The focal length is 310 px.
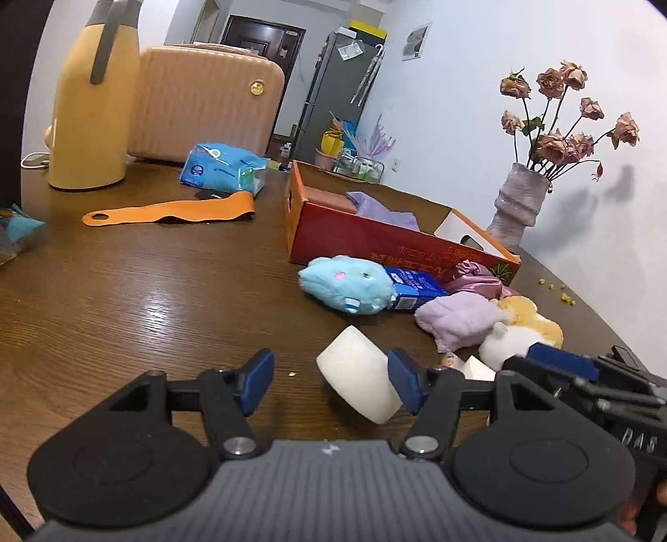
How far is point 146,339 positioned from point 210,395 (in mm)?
134

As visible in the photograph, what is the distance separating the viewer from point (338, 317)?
0.902ft

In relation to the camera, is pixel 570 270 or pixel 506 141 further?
pixel 506 141

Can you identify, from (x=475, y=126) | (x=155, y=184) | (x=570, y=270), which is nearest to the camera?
(x=155, y=184)

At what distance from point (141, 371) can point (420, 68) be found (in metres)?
2.354

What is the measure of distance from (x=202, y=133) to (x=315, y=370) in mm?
486

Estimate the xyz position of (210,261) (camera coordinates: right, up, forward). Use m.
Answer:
(-0.119, 0.016, 0.286)

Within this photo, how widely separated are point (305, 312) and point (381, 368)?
127 mm

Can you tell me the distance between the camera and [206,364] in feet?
0.606

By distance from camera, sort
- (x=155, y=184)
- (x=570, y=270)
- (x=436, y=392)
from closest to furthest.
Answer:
(x=436, y=392) → (x=155, y=184) → (x=570, y=270)

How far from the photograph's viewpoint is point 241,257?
31.1 cm

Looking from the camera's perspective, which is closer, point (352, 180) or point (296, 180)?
point (296, 180)

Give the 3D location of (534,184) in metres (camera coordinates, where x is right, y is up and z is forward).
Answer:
(0.526, 0.243, 0.662)

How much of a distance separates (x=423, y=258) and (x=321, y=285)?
14.5 centimetres

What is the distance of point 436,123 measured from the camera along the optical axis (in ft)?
5.115

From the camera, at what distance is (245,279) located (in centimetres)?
27.8

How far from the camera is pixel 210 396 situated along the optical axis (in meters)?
0.081

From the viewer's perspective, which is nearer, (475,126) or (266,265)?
(266,265)

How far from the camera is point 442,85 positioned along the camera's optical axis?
1.505 metres

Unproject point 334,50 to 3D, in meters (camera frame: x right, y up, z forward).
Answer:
(0.015, 2.198, 2.419)

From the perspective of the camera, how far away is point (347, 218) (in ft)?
1.017

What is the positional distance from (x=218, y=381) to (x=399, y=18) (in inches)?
133.63

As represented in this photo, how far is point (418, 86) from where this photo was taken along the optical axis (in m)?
1.781
